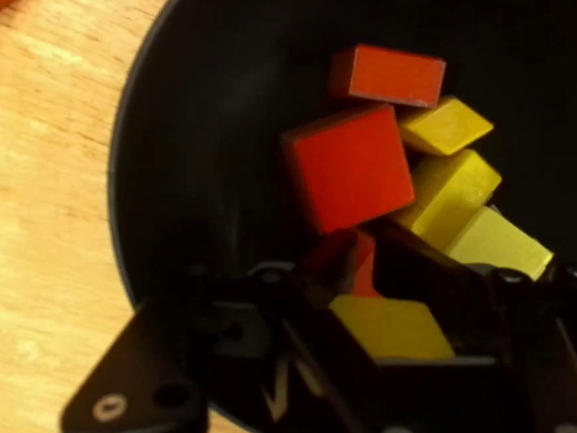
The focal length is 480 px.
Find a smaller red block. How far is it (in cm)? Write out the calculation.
Pixel: (396, 77)
Opposite edges: (331, 67), (442, 83)
Size in pixels = sqrt((442 - 331)^2 + (83 - 67)^2) = 112 px
Actual size: about 3.8 cm
Distance from the camera = focal length * actual size / size in pixels = 480 * 3.8 / 112 = 16.3 cm
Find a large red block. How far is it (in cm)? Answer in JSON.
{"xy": [349, 166], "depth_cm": 16.0}
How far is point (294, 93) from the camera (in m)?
0.178
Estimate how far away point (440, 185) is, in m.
0.169
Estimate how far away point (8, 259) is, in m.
0.188
